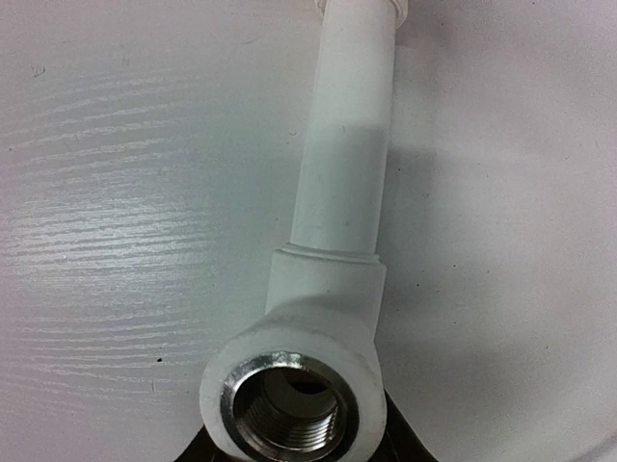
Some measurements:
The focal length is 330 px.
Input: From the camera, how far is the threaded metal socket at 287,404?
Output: 73 millimeters
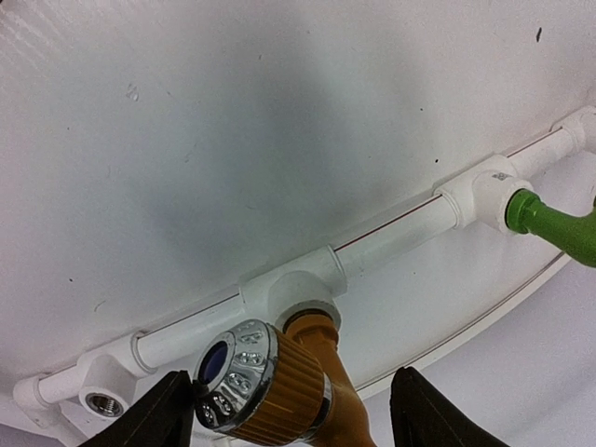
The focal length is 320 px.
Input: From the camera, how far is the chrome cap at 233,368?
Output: 86 millimeters
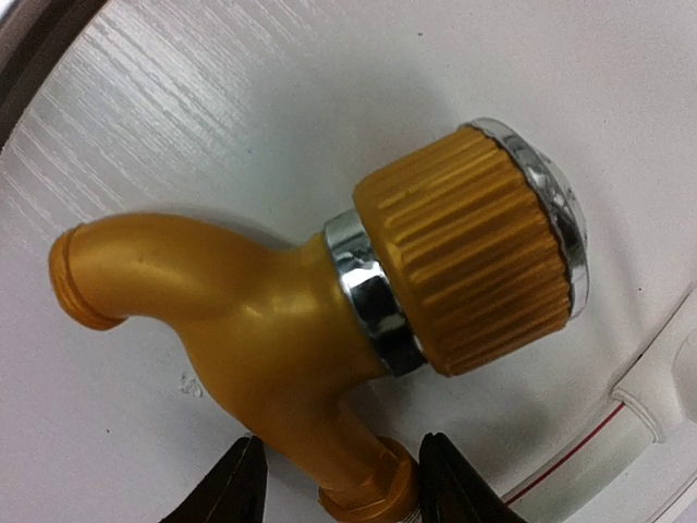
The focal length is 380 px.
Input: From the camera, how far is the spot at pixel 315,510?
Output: 109 millimeters
